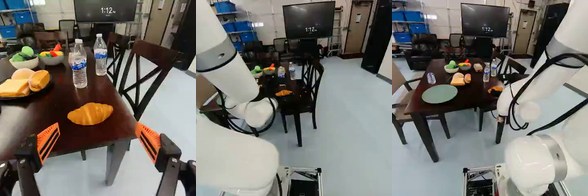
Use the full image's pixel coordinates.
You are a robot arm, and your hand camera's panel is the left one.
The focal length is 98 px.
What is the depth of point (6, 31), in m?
2.542
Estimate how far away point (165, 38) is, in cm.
446.9
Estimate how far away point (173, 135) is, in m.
1.033
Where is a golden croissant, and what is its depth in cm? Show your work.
Pixel: (90, 114)
Endpoints: (68, 114), (111, 114)
Size in pixels = 111 - 68 = 43 px
Physical size ~ 13.6 cm
Distance from the camera = focal length * physical size / size in pixels = 98 * 13.6 / 43 = 31.0 cm
